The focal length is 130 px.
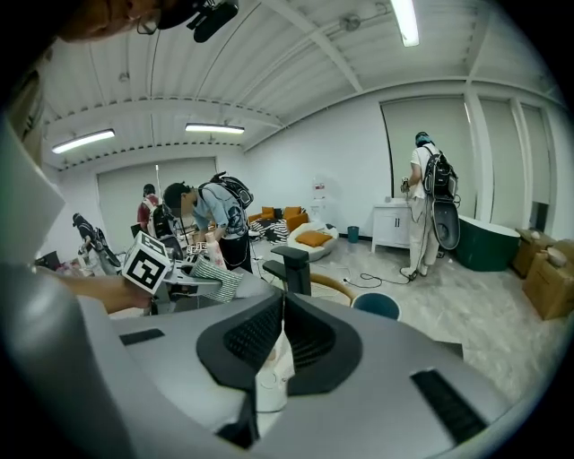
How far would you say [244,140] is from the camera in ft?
12.312

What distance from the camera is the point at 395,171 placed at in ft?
6.178

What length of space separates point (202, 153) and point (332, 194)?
385.9 centimetres

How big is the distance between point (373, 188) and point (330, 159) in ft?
3.415

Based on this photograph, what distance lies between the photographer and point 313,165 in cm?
282.6

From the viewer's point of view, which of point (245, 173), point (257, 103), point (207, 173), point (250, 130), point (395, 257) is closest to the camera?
point (395, 257)

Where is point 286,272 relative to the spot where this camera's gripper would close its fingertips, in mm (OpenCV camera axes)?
(5, 50, 200)

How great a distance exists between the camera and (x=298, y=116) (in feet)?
8.142

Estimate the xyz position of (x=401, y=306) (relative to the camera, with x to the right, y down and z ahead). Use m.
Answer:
(1.105, 0.764, 0.976)

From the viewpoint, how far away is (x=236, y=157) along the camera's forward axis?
13.430 ft

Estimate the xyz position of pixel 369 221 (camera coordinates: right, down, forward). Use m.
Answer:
(1.563, -0.112, 2.372)

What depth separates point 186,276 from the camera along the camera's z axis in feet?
0.748

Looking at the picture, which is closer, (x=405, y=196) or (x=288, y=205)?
(x=405, y=196)

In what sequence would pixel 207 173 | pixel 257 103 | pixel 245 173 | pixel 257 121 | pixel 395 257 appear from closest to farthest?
pixel 395 257 < pixel 257 103 < pixel 257 121 < pixel 207 173 < pixel 245 173

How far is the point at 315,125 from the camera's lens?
2.493 metres

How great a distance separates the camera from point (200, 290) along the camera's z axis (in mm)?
231

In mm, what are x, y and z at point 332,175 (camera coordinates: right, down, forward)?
(921, -1082, 2616)

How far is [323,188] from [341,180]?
1.327 ft

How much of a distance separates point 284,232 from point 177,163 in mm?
3689

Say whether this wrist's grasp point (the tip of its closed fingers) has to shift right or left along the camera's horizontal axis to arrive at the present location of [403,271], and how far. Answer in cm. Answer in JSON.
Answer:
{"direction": "right", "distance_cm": 150.5}

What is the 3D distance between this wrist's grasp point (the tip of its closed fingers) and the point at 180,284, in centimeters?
21.8

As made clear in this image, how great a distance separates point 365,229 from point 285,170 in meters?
2.378

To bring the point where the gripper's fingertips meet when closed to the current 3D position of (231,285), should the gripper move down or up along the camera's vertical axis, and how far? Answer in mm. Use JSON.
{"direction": "down", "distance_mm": 86}

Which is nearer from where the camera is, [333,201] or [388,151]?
[388,151]

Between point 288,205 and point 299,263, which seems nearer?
point 299,263

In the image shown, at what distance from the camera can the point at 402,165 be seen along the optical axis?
178.3cm

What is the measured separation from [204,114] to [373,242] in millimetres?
3607
